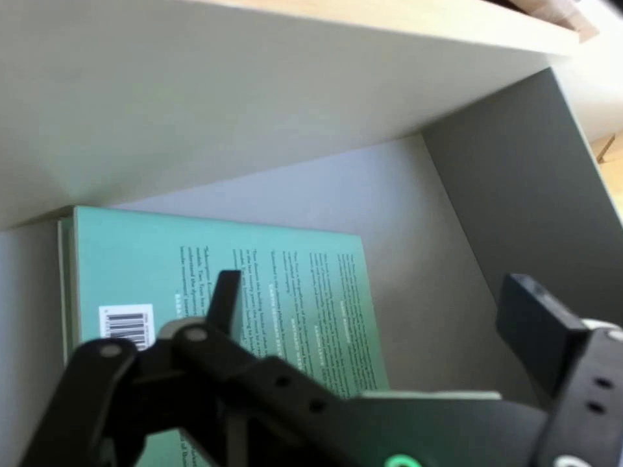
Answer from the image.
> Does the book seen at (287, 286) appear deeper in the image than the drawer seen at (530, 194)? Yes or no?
no
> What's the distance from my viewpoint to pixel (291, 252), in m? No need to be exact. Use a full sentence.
The camera sees pixel (291, 252) at a depth of 0.34 meters.
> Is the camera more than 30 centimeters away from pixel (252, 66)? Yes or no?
no
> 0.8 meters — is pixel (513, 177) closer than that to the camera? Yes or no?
yes
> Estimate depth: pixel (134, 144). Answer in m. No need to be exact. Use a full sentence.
Pixel (134, 144) appears at a camera distance of 0.19 meters.
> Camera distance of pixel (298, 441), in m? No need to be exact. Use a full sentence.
From the lens, pixel (298, 441) is about 0.08 meters away.
